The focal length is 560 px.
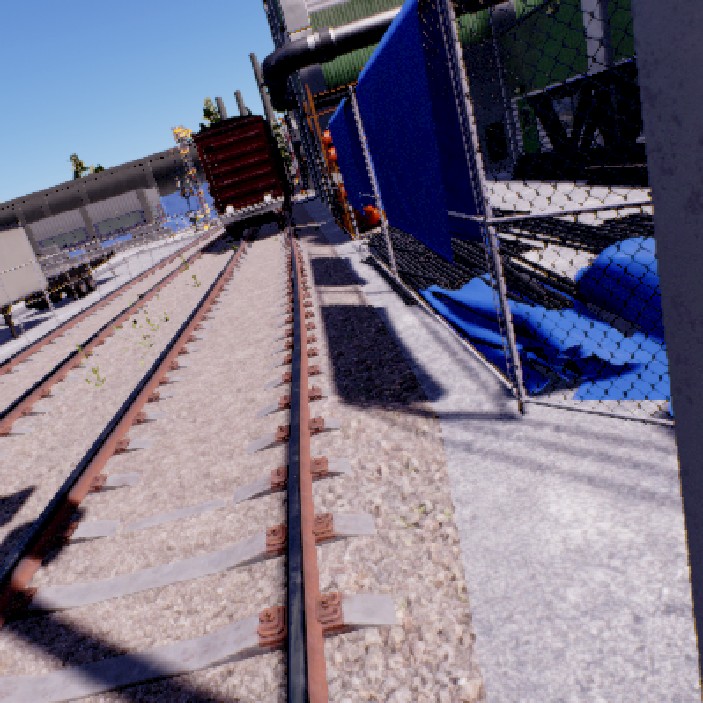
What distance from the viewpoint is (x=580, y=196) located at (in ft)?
43.9

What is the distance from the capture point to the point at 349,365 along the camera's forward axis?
250 inches

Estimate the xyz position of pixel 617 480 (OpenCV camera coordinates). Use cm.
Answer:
(159, 78, 360)

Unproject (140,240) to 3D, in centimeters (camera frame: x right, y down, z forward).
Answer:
(-2716, -1412, 6957)

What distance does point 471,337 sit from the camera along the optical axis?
20.3 ft

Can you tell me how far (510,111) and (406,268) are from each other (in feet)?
58.3

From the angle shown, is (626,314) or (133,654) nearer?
(133,654)

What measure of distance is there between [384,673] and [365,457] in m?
1.94

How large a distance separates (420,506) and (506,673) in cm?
131

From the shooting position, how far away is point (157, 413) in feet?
20.9

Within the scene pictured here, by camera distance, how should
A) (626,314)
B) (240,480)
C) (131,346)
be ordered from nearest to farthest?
(240,480), (626,314), (131,346)

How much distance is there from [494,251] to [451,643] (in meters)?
2.54

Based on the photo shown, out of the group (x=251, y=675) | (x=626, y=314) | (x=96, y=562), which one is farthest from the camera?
(x=626, y=314)

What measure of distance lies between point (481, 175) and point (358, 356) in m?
3.04

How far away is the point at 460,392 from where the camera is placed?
5308mm

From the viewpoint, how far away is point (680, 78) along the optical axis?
0.76m

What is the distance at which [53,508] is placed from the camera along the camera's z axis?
437 centimetres

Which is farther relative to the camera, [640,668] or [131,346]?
[131,346]

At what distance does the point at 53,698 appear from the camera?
2826 mm

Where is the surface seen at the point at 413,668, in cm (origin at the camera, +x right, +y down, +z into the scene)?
(27, 144, 259)

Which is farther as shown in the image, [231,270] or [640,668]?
[231,270]

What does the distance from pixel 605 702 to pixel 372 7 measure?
2564cm

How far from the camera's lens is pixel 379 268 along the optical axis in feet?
37.6
